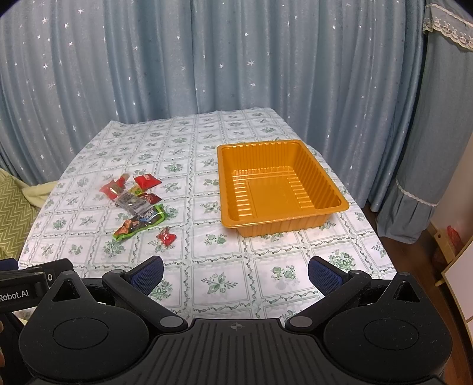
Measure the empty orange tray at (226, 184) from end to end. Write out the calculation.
Actual size ≈ 22.1 cm
Opposite edges: (219, 191), (335, 184)
Apparent size = sqrt((335 - 219)^2 + (191 - 184)^2) = 116 px
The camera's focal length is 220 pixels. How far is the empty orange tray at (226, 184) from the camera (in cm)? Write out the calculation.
Depth = focal length * actual size / apparent size = 220 * 22.1 / 116 = 41.9 cm
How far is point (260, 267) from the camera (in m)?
0.349
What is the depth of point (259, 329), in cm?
5.4
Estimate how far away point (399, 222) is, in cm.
117.2
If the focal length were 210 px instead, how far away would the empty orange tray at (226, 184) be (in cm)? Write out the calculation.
Depth = focal length * actual size / apparent size = 210 * 22.1 / 116 = 40.0 cm
